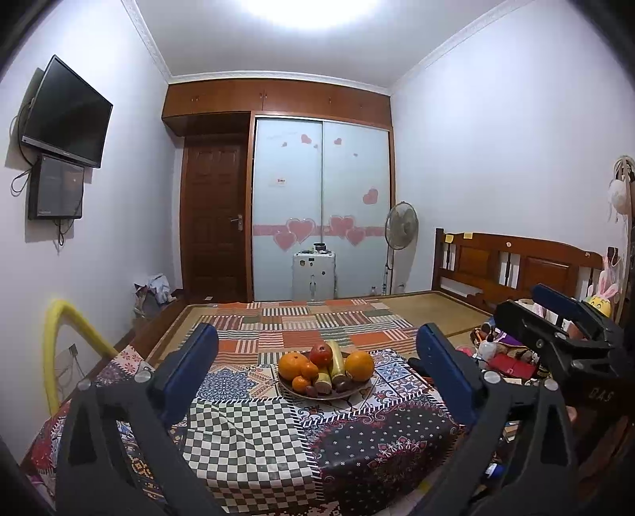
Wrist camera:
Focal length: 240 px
farther one between the point at (378, 319) and the point at (249, 131) - The point at (249, 131)
the point at (476, 180) distance to camera - 5 ft
viewer distance to the point at (506, 156) - 4 ft
camera depth of the point at (254, 157) - 7 ft
